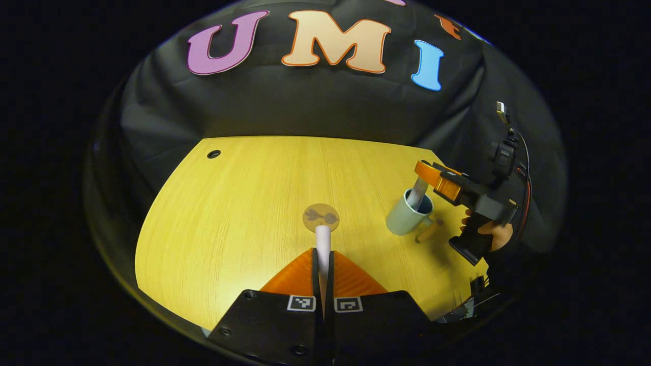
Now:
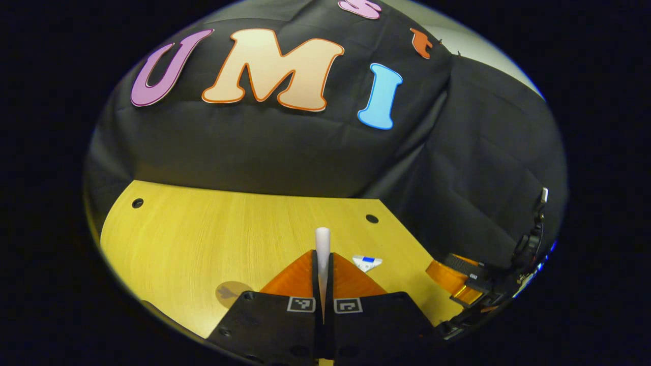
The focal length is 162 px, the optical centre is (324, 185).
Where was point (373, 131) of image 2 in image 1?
[425, 91]
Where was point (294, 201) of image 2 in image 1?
[361, 146]
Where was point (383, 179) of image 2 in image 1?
[435, 132]
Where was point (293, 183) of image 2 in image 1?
[361, 131]
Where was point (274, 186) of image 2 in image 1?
[345, 133]
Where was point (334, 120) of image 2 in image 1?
[393, 81]
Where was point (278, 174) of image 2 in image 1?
[349, 122]
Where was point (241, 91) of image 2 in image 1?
[316, 57]
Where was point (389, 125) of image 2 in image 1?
[438, 87]
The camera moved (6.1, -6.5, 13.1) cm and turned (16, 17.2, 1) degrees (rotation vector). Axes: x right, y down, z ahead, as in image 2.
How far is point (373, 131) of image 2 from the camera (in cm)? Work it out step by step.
In image 1: (425, 91)
Lens distortion: too large to triangulate
Estimated depth ≈ 58.2 cm
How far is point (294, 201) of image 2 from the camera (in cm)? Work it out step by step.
In image 1: (361, 146)
Lens distortion: too large to triangulate
Estimated depth ≈ 60.1 cm
